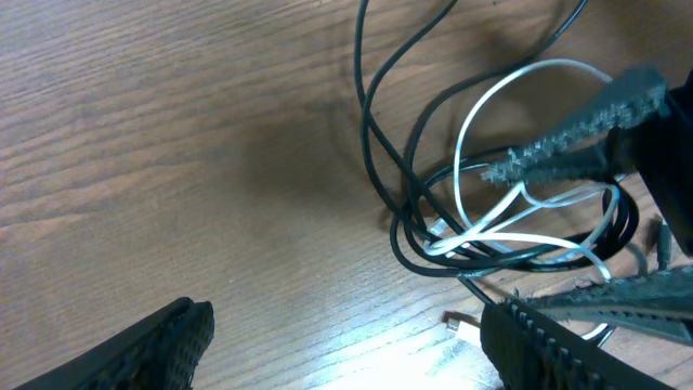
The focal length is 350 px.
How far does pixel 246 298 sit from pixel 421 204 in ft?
0.444

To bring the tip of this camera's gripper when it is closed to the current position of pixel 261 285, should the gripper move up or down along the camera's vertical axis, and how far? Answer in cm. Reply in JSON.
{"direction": "down", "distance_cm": 2.7}

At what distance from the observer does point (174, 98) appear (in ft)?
0.840

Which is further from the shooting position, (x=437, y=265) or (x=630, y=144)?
(x=437, y=265)

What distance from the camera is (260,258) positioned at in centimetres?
23.9

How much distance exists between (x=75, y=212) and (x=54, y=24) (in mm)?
147

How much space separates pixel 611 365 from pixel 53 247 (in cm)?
30.4

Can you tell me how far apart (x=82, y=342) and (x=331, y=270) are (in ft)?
0.557

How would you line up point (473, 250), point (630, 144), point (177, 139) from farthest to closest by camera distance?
point (177, 139) > point (473, 250) > point (630, 144)

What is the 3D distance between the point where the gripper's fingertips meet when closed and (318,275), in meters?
0.145

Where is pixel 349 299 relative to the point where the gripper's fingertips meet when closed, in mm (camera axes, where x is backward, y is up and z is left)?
(-140, -36, -1)

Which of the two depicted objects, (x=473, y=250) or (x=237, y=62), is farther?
(x=237, y=62)

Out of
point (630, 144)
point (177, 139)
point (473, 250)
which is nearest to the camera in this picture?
point (630, 144)

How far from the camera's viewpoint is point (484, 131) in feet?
0.840

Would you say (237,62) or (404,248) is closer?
(404,248)

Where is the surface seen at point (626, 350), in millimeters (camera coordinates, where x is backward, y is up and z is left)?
(-233, -104, -186)

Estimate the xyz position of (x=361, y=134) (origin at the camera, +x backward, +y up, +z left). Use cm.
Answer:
(-25.4, 4.4, -0.9)

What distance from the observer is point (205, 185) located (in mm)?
246

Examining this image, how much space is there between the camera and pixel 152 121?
253 mm

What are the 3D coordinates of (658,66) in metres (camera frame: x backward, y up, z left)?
(-0.267, 0.099, -0.238)

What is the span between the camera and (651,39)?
27.1 centimetres

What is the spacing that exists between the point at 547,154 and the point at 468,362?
0.144m

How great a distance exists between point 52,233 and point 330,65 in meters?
0.228

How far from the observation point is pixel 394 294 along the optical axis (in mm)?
237

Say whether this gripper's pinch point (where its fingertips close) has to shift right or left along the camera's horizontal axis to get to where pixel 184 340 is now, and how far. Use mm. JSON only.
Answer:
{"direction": "left", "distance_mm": 36}

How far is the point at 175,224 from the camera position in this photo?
9.50 inches

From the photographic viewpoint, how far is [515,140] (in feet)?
0.838
